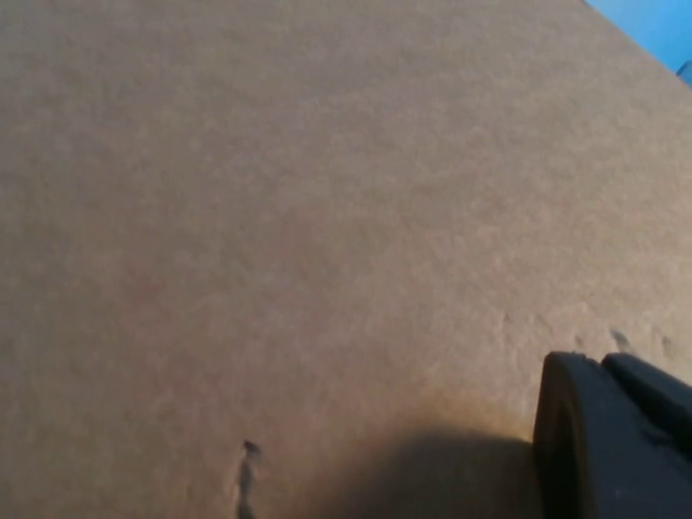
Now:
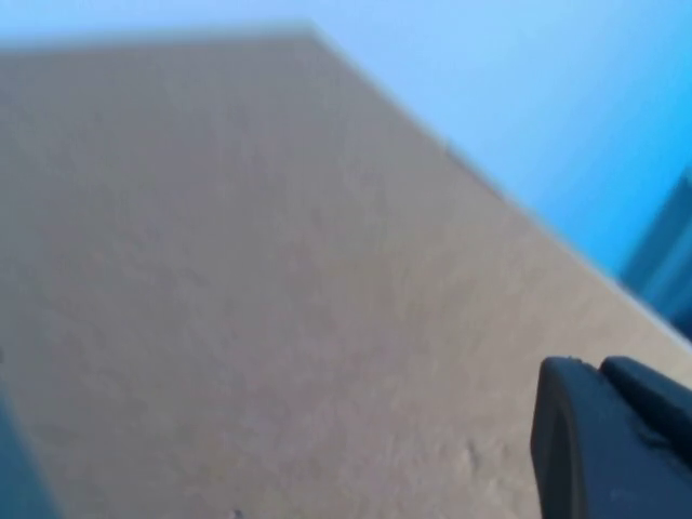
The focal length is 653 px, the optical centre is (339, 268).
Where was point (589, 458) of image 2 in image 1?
on the gripper
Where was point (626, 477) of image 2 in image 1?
on the gripper
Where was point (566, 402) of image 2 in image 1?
on the gripper
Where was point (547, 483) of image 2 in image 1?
on the gripper
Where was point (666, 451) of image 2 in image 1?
on the gripper
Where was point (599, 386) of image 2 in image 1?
on the gripper
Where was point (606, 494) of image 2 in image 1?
on the gripper
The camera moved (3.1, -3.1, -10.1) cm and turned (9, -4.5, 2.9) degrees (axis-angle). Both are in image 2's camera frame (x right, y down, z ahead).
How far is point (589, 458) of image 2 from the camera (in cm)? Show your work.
Same point in image 1: it moves with the camera, so can't triangulate
Depth by eye ~ 8.1 cm
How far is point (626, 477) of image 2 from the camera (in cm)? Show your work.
Same point in image 1: it moves with the camera, so can't triangulate
Depth by eye ~ 7.6 cm
